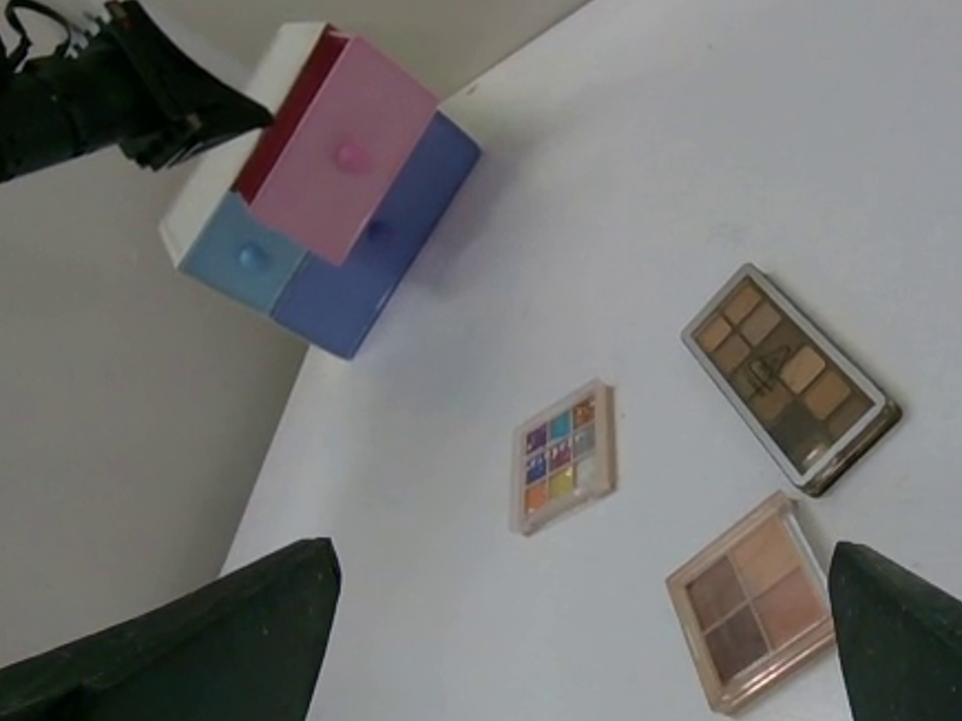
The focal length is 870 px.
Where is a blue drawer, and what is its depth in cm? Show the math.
Pixel: (330, 304)
Endpoints: (307, 339), (452, 122)
Size in pixels = sqrt((452 - 307)**2 + (339 - 122)**2) = 261 px
Physical size ~ 22.6 cm
Depth = focal length * physical size / size in pixels = 870 * 22.6 / 261 = 75.3 cm
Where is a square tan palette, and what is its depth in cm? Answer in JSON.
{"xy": [753, 596], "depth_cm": 35.3}
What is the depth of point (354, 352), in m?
0.787
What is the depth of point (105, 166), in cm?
81.6
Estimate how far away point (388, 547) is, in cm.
59.7
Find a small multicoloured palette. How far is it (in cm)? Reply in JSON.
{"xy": [565, 463], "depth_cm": 48.4}
